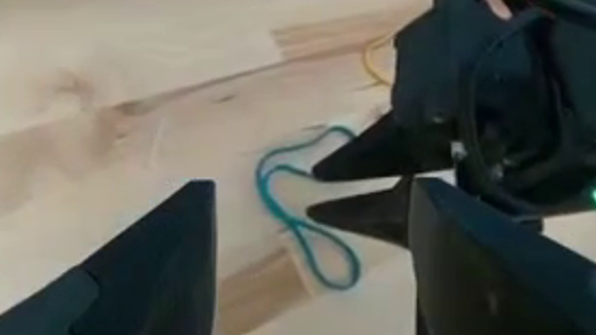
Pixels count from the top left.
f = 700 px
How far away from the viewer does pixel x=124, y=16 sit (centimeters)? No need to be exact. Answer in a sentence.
In camera coordinates, pixel x=124, y=16 has a depth of 38 cm.
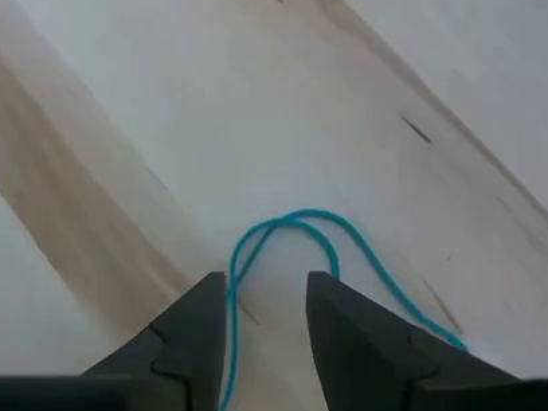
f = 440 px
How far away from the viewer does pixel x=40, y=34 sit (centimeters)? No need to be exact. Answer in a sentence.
In camera coordinates, pixel x=40, y=34 has a depth of 14 cm.
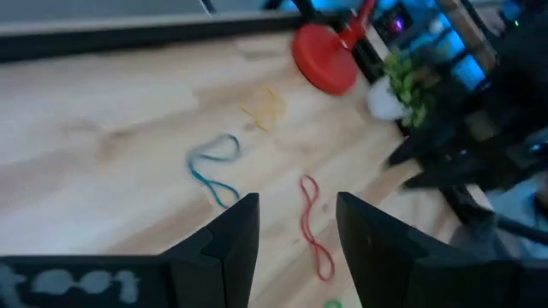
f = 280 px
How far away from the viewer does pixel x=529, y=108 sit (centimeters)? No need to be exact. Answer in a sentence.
In camera coordinates, pixel x=529, y=108 has a depth of 20 cm.
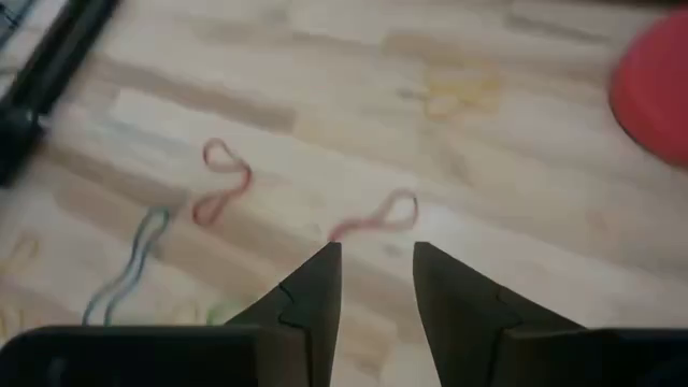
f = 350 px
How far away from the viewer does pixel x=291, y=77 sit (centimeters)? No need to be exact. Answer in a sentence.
In camera coordinates, pixel x=291, y=77 has a depth of 40 cm.
